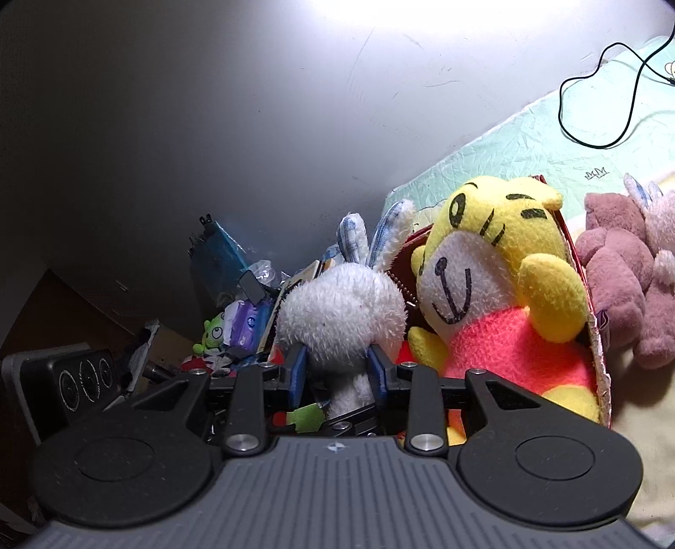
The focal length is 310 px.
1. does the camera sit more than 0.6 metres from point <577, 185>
Nope
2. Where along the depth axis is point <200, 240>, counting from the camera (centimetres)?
Around 91.0 centimetres
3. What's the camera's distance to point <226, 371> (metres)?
Around 0.775 metres
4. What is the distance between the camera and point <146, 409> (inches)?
Around 2.6 inches
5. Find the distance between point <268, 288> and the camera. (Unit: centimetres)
Around 80.7 centimetres
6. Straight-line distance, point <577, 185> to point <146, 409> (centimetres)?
Around 42.4 centimetres
